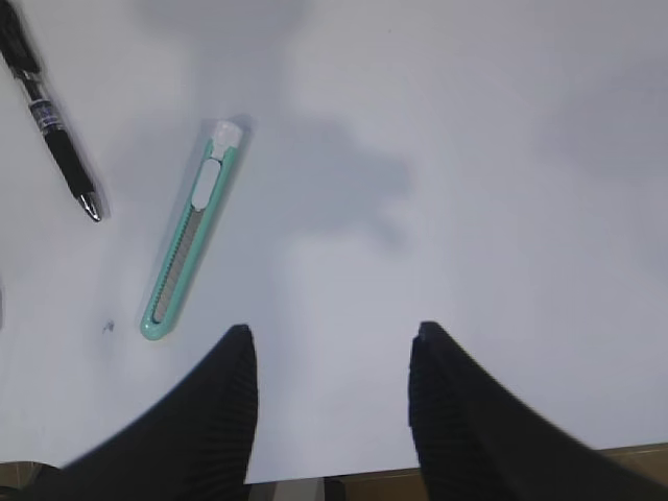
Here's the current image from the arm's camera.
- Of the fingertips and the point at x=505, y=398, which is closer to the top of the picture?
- The fingertips
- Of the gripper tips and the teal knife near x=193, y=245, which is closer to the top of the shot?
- The teal knife near x=193, y=245
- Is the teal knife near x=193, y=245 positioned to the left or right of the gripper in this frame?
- Left
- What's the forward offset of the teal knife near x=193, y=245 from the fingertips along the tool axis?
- 0.158 m
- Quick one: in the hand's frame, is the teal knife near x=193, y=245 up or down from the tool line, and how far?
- 0.052 m down
